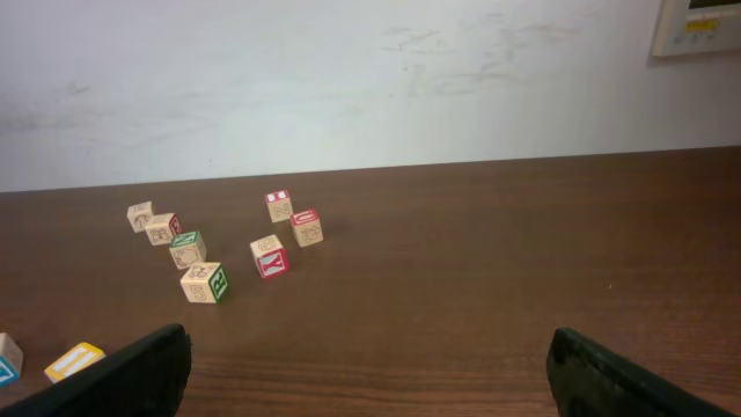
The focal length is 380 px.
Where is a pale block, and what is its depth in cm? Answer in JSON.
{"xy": [204, 283], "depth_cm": 36.1}
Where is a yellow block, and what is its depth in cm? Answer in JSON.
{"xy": [83, 355], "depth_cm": 29.2}
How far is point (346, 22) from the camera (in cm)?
52.9
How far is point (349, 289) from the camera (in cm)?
37.3
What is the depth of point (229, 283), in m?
0.401
